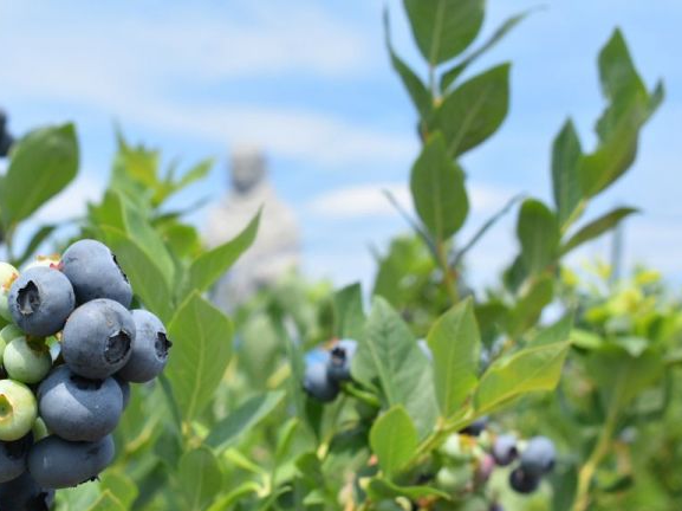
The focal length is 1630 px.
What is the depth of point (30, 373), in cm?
32.6
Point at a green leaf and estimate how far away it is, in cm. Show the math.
Location: (396, 366)
Edges: (370, 308), (428, 433)
Apparent size = sqrt((428 - 370)^2 + (433 - 308)^2) = 138 px
Actual size ≈ 3.6 cm
Depth = focal length * actual size / apparent size = 1630 * 3.6 / 138 = 42.5 cm
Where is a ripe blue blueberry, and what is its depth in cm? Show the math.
Location: (79, 406)
Edges: (38, 396), (122, 414)
Apparent size = sqrt((122 - 38)^2 + (414 - 396)^2) = 86 px
Actual size ≈ 1.7 cm
Depth = focal length * actual size / apparent size = 1630 * 1.7 / 86 = 32.2 cm
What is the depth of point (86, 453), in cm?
32.5
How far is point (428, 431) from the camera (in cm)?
42.3
